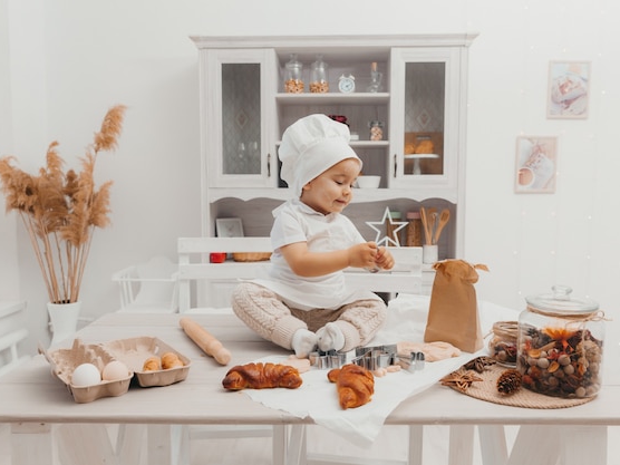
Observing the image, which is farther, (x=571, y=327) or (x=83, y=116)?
(x=83, y=116)

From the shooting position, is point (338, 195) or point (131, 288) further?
point (131, 288)

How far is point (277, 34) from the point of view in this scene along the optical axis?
2.85 meters

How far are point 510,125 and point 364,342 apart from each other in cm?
220

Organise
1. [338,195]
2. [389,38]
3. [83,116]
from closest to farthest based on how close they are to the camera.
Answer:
[338,195] < [389,38] < [83,116]

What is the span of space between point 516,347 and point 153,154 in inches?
96.1

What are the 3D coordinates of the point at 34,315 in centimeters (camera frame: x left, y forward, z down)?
(158, 294, 47)

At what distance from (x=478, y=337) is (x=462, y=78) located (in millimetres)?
1754

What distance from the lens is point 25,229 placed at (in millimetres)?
2910

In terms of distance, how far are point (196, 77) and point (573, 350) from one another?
2.56m

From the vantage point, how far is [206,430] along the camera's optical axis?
187 centimetres

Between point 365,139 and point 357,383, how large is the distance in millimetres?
2113

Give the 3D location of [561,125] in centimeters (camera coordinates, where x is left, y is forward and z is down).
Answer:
(-141, 284, -60)

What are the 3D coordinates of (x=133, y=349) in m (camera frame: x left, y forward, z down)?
(0.36, 1.05, 0.24)

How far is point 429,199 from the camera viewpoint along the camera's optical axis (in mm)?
2779

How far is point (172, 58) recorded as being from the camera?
289 cm

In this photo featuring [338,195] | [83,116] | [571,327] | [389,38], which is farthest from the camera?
[83,116]

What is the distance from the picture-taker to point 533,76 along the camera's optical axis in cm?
283

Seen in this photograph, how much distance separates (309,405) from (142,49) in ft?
8.68

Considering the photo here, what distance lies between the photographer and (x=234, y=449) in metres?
2.15

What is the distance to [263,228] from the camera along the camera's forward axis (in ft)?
9.69

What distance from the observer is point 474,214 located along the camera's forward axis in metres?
2.91

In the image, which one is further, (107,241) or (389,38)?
(107,241)
